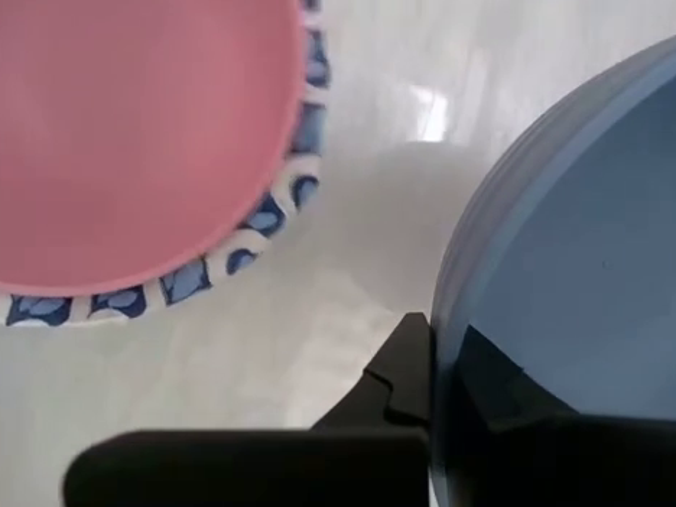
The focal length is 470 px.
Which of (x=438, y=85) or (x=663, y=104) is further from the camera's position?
(x=438, y=85)

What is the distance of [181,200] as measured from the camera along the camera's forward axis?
0.201m

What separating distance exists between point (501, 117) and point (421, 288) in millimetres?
103

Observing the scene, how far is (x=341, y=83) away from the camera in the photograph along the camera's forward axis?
0.242 metres

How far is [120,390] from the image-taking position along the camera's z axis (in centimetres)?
25.1

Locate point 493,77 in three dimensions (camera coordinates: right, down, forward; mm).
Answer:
(84, -95, 247)

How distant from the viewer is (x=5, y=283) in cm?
15.9

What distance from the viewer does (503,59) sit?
246mm

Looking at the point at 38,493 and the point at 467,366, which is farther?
the point at 38,493

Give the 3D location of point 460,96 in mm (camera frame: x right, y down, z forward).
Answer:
(65, -84, 247)

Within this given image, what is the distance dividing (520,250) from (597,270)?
0.084 ft

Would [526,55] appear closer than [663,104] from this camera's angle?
No

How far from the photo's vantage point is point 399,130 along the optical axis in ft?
0.808

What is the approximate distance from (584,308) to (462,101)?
0.159 m

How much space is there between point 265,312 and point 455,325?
0.181 m

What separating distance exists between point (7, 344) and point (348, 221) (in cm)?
18.1

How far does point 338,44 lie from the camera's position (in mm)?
239

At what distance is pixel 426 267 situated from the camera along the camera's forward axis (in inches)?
10.00

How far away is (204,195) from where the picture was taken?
198 millimetres

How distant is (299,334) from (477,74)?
0.552 feet

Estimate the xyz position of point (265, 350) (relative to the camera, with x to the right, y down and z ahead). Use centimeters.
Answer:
(-3.8, 5.1, 25.2)

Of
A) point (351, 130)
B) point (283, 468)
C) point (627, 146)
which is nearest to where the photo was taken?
point (283, 468)

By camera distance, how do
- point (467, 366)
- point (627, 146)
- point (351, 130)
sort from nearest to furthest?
point (467, 366)
point (627, 146)
point (351, 130)
